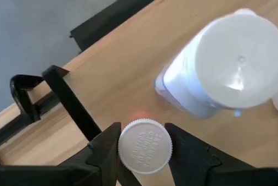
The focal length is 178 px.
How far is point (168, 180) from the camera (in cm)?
15.9
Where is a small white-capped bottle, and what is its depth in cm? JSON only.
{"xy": [144, 145], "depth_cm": 9.0}
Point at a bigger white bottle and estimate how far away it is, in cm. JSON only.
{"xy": [227, 62], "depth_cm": 7.1}
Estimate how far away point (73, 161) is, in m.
0.061
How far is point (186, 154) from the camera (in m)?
0.074
